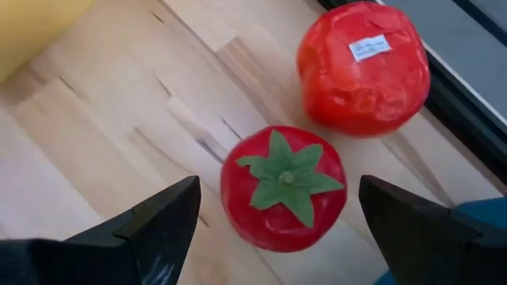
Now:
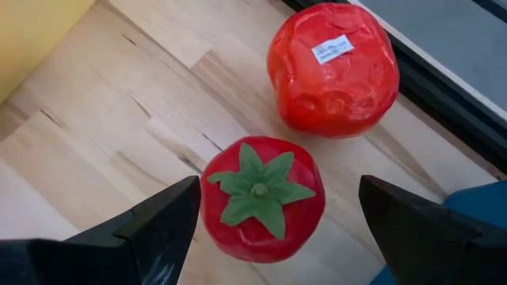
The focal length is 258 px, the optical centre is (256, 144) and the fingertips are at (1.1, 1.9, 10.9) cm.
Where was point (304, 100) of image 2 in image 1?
[335, 95]
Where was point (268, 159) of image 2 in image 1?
[297, 148]
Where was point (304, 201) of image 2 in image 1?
[330, 193]
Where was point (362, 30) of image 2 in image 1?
[400, 32]
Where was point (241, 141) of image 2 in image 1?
[270, 128]
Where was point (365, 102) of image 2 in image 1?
[396, 103]
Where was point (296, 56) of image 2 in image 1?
[331, 51]
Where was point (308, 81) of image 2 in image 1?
[341, 76]
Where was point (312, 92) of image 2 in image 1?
[344, 87]
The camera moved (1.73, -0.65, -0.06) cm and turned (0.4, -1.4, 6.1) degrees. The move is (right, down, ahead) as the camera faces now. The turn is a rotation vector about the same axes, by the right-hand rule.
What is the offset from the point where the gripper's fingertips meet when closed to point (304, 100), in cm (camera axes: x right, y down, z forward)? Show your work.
Same point in image 1: (335, 95)
Lens distortion: small
Without the rotation = (335, 95) rotated by (-0.4, 1.4, -6.1) degrees = (336, 88)
Parallax in x = 336 - 304 = 32 px
Pixels from centre = 336 - 256 = 80 px
Depth = (focal length × move right - pixels from centre × move ahead) / parallax = (258 × 1.73 - 80 × (-0.06)) / 32 = (446.34 - (-4.8)) / 32 = 451.14 / 32 = 14.1 cm
Right of the camera = (x - centre x) × depth / focal length = (304 - 256) × 14.1 / 258 = 2.6 cm
Down from the camera = (y - centre y) × depth / focal length = (100 - 144) × 14.1 / 258 = -2.4 cm
Offset = (right, down, depth) - fingertips = (2.6, -2.4, 14.1) - (1.1, 1.9, 10.9) = (1.5, -4.3, 3.2) cm
Would closing now pinch that exact spot? no
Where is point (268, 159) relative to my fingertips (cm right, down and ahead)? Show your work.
Same point in image 1: (297, 148)
Lens distortion: small
Without the rotation = (297, 148) rotated by (-0.4, 1.4, -6.1) degrees = (304, 145)
Parallax in x = 304 - 268 = 36 px
Pixels from centre = 304 - 256 = 48 px
Depth = (focal length × move right - pixels from centre × move ahead) / parallax = (258 × 1.73 - 48 × (-0.06)) / 36 = (446.34 - (-2.88)) / 36 = 449.22 / 36 = 12.5 cm
Right of the camera = (x - centre x) × depth / focal length = (268 - 256) × 12.5 / 258 = 0.6 cm
Down from the camera = (y - centre y) × depth / focal length = (159 - 144) × 12.5 / 258 = 0.7 cm
Offset = (right, down, depth) - fingertips = (0.6, 0.7, 12.5) - (1.1, 1.9, 10.9) = (-0.5, -1.2, 1.6) cm
Would closing now pinch that exact spot? no
